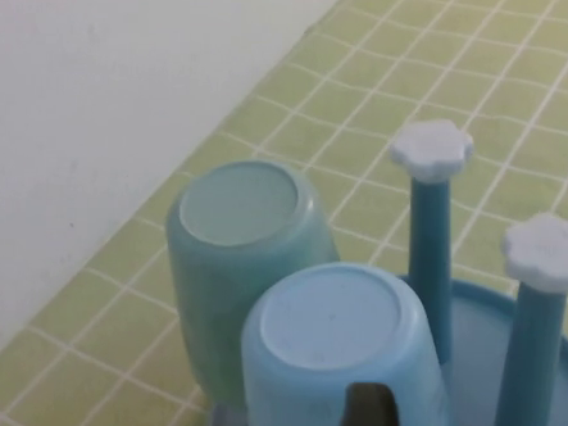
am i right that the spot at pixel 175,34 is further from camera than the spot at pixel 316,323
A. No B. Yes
B
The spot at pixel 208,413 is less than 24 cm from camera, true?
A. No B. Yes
A
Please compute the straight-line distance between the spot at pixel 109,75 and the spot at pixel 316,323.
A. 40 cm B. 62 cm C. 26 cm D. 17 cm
C
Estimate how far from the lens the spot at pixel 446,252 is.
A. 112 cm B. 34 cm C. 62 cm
B
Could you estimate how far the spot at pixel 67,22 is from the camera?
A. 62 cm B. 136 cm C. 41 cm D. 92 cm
C
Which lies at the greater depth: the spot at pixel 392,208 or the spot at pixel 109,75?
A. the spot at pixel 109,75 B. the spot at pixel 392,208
B
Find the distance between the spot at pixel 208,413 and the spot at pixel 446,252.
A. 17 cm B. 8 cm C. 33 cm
A
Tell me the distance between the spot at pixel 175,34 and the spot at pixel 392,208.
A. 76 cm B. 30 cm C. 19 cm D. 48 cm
C
